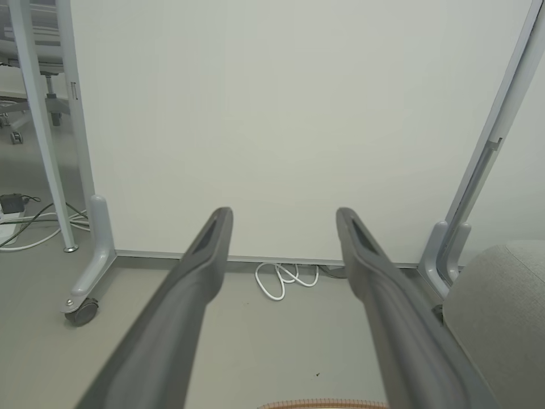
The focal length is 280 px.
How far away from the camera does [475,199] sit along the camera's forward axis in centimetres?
75.9

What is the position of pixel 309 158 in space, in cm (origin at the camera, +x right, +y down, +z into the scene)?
(9.4, -11.6, 68.8)

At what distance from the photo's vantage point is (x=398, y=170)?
0.71 metres

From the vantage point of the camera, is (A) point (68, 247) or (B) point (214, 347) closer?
(B) point (214, 347)

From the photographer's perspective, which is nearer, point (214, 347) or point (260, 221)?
point (214, 347)

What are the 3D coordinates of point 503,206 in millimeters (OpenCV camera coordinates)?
(698, 7, 774)

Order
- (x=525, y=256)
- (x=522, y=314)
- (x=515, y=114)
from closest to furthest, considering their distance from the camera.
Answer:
(x=522, y=314)
(x=525, y=256)
(x=515, y=114)

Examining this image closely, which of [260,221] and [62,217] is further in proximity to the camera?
[62,217]

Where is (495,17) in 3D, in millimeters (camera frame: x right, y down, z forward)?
(489, -411, 541)

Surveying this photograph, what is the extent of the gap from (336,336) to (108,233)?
0.66m

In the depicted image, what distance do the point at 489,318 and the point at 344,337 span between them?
331 mm

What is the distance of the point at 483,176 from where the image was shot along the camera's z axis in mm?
723

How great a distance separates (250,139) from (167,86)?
0.685 ft

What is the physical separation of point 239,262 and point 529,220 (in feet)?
3.07

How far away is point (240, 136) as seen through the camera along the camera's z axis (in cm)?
65.8

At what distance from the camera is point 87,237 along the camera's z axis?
0.96 m

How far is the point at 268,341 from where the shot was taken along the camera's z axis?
26.61 inches

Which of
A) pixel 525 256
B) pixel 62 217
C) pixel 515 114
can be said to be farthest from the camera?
pixel 62 217

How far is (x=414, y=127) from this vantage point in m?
0.66

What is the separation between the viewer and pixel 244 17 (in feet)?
1.79

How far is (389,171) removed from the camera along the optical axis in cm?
71.0

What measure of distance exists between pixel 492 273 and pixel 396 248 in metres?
0.32

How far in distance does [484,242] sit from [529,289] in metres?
0.47
